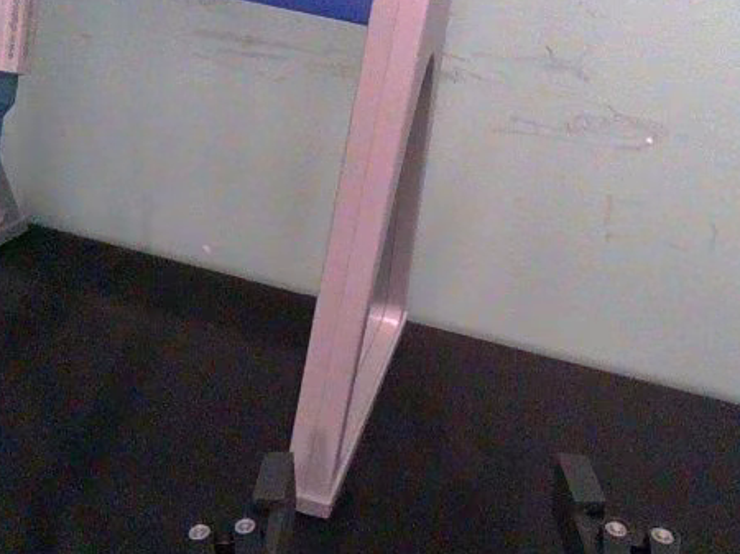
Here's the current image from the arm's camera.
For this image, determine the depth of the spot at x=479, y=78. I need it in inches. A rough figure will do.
14 inches.

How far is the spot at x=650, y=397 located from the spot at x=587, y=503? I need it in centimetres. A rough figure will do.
29 centimetres.

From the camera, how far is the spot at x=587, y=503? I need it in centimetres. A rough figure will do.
15 centimetres.

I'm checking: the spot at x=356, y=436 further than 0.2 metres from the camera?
Yes.

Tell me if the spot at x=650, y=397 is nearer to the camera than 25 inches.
Yes.

